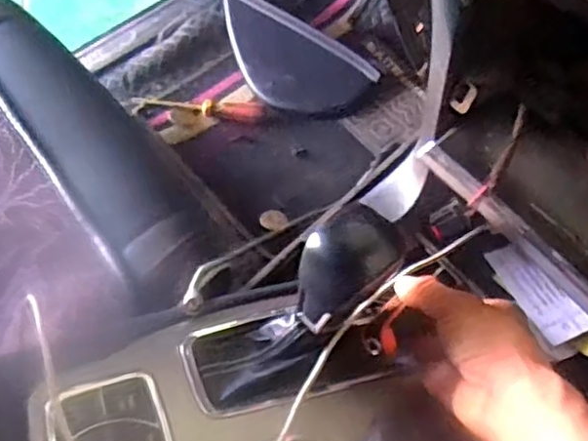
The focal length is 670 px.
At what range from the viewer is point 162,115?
3.352ft

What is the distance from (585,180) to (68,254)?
0.41m

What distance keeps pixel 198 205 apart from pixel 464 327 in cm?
57.9

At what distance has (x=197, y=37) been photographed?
108.7 centimetres

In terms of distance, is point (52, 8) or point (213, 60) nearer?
point (213, 60)

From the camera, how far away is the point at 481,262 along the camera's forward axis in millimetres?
535

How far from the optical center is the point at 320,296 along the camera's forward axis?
43.7 cm

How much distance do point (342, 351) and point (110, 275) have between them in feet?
0.66

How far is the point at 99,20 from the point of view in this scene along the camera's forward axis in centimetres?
162.8

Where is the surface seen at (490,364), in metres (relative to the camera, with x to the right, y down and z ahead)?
(0.117, 0.085, 0.398)

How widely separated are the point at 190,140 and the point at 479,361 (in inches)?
27.00

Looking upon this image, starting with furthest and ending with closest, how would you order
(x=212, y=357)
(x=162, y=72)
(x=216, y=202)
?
(x=162, y=72) → (x=216, y=202) → (x=212, y=357)

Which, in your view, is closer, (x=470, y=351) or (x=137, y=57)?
(x=470, y=351)

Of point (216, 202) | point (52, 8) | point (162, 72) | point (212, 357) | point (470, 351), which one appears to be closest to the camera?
point (470, 351)

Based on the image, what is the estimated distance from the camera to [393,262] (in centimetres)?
42.7

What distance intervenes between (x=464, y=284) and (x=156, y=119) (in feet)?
2.10

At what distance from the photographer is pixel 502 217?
0.42 m

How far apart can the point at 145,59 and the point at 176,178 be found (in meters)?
0.24

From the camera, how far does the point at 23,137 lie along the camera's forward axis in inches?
24.91

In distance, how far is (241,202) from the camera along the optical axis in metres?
0.95

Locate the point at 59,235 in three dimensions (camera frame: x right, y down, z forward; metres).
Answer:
(-0.204, 0.013, 0.589)

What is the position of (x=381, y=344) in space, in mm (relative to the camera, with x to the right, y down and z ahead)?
(58, 83, 446)
